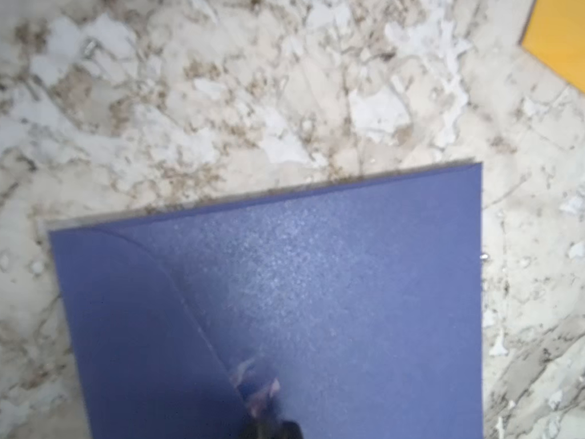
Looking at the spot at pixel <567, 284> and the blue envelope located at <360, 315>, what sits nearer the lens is the blue envelope located at <360, 315>.
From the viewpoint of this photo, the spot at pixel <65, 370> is 7.7 cm away.
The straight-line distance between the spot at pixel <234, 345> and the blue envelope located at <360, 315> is 3.3 cm.
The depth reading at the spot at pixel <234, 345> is 8.8 cm.
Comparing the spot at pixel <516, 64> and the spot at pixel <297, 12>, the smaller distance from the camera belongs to the spot at pixel <297, 12>.
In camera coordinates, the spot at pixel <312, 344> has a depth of 9.5 cm.
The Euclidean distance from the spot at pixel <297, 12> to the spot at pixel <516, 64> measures 6.5 cm.
